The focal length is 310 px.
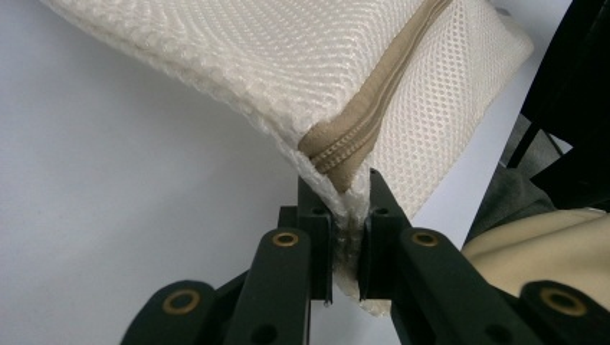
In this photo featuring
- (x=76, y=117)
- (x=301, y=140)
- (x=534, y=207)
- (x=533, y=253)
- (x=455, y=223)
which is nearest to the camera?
(x=301, y=140)

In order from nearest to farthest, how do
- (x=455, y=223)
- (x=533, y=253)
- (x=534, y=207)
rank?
(x=455, y=223), (x=533, y=253), (x=534, y=207)

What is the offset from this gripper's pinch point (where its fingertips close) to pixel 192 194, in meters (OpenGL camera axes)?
(-0.051, -0.002, 0.000)

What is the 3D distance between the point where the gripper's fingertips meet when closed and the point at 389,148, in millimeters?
36

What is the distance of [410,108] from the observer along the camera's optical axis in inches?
5.95

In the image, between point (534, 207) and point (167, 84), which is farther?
point (534, 207)

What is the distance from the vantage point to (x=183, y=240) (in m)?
0.105

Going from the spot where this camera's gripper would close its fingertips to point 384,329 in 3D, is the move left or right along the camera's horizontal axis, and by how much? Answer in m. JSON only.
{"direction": "right", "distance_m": 0.020}

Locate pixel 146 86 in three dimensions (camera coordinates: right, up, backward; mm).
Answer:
(-63, 34, -124)

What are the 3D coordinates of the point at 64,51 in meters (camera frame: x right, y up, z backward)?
(-0.091, 0.046, -0.118)

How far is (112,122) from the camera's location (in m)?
0.112

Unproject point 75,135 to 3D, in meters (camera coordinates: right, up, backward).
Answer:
(-0.078, 0.012, -0.106)

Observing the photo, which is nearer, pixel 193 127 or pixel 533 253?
pixel 193 127

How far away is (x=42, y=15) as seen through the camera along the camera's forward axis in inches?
4.76

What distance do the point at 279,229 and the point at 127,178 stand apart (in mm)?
66

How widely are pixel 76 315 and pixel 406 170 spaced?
0.121 metres

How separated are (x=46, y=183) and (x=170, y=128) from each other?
0.042 metres

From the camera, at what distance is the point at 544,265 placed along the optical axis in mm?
202

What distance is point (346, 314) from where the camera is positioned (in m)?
0.111

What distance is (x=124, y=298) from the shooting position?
0.092 metres

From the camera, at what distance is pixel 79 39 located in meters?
0.122

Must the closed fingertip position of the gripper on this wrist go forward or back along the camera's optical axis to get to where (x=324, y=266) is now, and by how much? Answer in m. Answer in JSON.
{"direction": "back", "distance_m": 0.038}

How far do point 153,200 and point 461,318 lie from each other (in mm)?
97

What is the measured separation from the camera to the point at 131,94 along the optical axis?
0.120 meters

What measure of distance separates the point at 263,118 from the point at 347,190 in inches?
1.14

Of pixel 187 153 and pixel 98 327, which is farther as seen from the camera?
pixel 187 153

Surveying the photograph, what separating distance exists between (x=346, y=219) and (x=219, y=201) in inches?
2.17
